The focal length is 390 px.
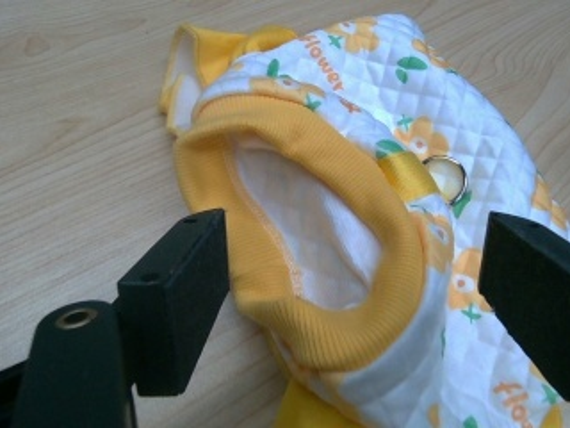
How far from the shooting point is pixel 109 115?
0.19m

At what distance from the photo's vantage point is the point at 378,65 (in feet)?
0.62

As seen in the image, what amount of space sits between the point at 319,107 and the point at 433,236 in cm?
6.6

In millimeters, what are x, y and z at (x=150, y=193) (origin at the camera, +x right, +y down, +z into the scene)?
(-58, -9, 174)

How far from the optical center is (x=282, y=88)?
0.15 m

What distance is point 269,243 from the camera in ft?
0.48

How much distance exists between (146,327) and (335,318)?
58mm

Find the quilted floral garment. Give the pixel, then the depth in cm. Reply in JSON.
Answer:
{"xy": [437, 115], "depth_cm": 17.8}

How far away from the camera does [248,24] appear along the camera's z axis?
241mm

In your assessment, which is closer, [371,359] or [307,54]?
[371,359]

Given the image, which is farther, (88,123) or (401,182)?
(88,123)

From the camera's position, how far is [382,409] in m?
0.10

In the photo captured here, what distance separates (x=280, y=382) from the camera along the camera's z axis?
13.9 cm

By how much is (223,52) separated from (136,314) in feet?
0.53

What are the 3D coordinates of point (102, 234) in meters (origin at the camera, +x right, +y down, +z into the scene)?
(-0.073, 0.008, 0.162)

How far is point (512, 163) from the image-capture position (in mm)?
163

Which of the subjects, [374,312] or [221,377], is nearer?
[374,312]

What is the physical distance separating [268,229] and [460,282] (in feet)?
0.27

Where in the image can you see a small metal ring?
[446, 177]
